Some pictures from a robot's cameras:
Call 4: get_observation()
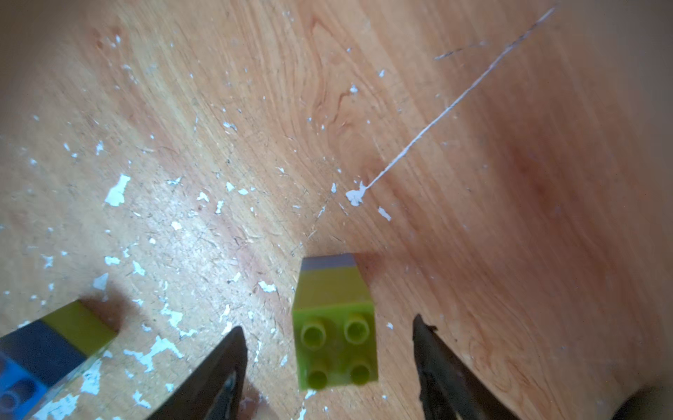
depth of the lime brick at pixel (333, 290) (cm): 10.1
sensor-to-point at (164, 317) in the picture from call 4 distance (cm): 14.8
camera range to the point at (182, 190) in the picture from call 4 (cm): 14.0
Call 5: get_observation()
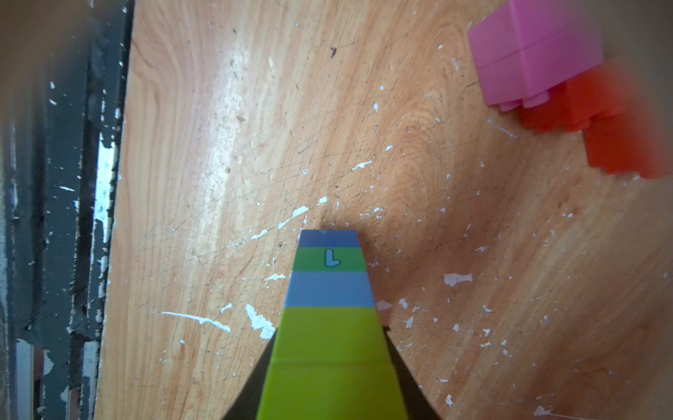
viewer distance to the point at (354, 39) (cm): 12.8
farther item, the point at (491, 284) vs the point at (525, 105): point at (491, 284)
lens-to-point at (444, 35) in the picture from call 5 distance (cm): 12.7
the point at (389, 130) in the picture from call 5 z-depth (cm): 14.0
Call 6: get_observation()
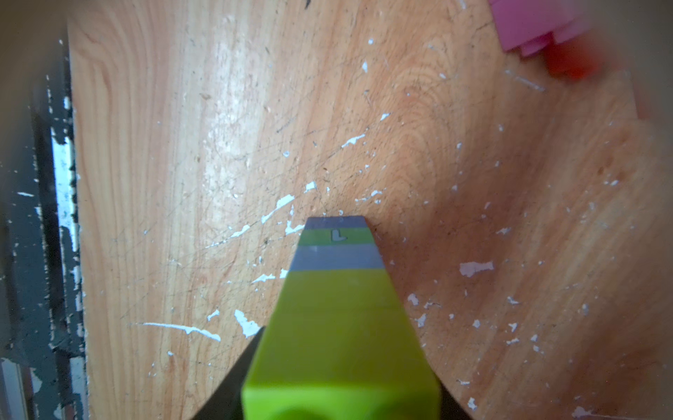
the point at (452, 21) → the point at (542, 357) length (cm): 19.7
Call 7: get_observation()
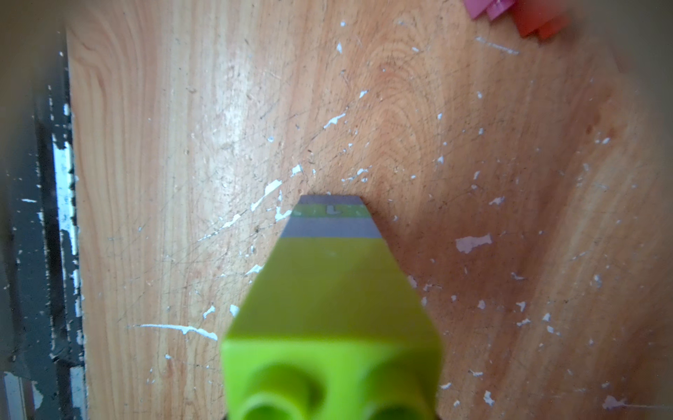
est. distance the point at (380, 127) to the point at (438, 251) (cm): 7.3
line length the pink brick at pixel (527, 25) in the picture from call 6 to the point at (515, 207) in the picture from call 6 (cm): 7.9
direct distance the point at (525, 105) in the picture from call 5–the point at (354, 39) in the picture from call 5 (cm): 9.1
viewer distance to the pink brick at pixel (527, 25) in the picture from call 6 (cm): 9.1
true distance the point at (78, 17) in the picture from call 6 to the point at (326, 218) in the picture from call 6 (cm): 14.6
